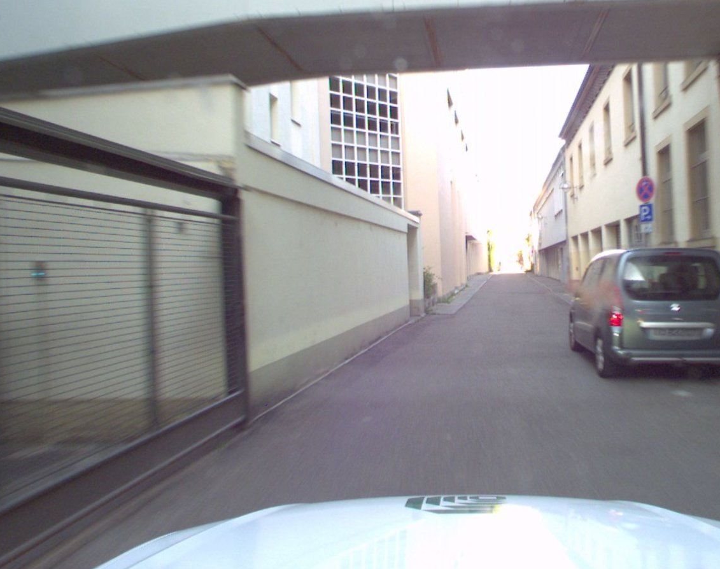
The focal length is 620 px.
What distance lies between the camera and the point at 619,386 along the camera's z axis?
7.35 metres

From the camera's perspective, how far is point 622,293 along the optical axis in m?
7.69

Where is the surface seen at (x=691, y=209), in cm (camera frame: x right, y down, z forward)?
(627, -139, 1080)

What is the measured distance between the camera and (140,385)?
6.38 meters

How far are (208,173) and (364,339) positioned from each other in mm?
5750

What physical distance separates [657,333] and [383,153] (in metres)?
18.0

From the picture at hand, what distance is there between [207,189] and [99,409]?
2698 millimetres

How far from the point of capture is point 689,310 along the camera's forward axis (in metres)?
7.43

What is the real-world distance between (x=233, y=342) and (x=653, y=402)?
448cm

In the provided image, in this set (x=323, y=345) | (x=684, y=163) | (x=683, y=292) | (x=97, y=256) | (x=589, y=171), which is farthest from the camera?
(x=589, y=171)

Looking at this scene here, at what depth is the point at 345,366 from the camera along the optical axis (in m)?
9.60

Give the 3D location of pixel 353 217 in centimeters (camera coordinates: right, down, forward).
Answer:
(-3, -118, 1111)

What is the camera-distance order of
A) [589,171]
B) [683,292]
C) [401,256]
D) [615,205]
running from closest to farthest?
[683,292] < [401,256] < [615,205] < [589,171]

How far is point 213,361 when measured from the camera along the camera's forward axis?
6491 mm

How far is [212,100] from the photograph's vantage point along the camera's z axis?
21.1 ft

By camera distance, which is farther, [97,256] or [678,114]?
[678,114]

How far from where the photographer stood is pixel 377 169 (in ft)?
85.1

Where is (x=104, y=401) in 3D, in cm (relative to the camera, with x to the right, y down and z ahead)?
(-253, 116, 680)

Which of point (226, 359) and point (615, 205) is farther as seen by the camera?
point (615, 205)

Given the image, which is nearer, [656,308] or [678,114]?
[656,308]

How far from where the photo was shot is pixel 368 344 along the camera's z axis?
1182cm

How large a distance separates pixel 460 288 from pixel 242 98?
1106 inches

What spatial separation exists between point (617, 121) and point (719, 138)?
29.0 ft
